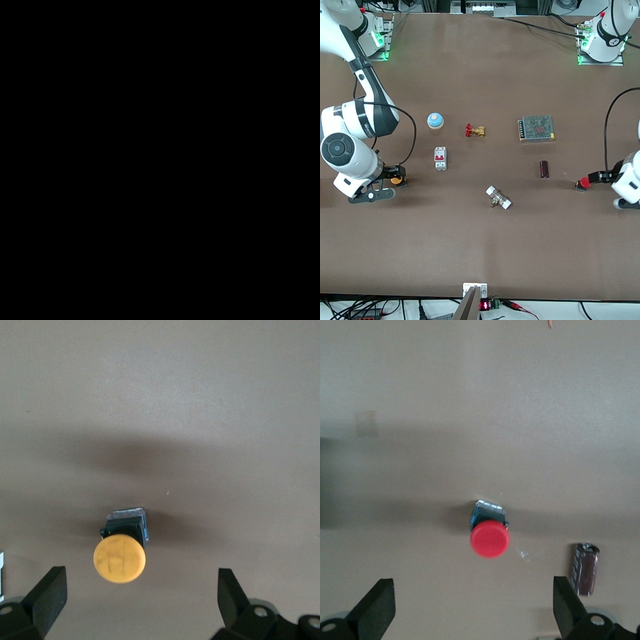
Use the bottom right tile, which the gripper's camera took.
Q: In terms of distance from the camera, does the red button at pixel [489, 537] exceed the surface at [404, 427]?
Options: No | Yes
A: No
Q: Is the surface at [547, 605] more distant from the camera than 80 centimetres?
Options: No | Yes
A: No
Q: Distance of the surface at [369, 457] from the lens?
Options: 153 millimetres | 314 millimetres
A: 314 millimetres
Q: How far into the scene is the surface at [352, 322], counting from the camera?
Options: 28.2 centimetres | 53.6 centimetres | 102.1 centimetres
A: 28.2 centimetres
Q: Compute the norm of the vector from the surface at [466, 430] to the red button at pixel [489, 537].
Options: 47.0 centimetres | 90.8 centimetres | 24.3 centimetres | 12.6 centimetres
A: 12.6 centimetres
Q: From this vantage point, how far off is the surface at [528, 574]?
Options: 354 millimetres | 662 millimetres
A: 354 millimetres
